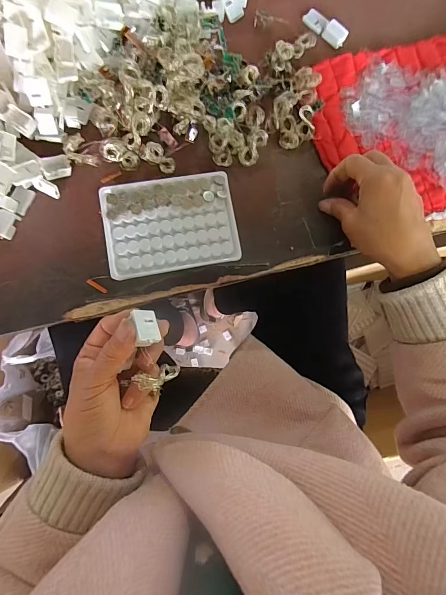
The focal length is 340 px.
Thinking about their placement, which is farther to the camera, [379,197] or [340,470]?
[379,197]

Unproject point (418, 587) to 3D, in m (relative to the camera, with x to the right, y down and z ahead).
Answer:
(0.098, 0.145, 0.173)

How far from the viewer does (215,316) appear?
2.835ft

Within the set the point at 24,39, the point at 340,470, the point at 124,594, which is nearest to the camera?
the point at 124,594

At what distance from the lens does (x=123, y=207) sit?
0.342 meters

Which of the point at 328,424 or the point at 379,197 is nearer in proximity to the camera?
the point at 379,197

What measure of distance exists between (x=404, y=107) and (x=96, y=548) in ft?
1.656

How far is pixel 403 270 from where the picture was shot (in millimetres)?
294

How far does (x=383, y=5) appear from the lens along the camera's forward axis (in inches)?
15.84

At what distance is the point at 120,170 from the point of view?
35.8cm

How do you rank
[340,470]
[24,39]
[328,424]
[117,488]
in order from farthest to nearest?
[328,424], [24,39], [117,488], [340,470]

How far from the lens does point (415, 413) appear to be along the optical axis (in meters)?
0.325

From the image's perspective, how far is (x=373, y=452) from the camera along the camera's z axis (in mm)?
403

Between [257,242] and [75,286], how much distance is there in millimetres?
191

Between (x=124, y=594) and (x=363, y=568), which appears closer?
(x=363, y=568)

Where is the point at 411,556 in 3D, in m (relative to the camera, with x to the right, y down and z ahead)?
(0.099, 0.136, 0.181)

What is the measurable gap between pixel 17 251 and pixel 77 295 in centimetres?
7.7

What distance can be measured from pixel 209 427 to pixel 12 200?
314mm

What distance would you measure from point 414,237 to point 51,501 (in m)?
0.358

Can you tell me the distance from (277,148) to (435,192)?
0.189m

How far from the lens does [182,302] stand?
32.98 inches

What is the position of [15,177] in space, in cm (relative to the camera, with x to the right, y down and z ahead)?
(-20.0, -11.6, 32.9)

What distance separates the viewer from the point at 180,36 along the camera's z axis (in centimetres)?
34.0
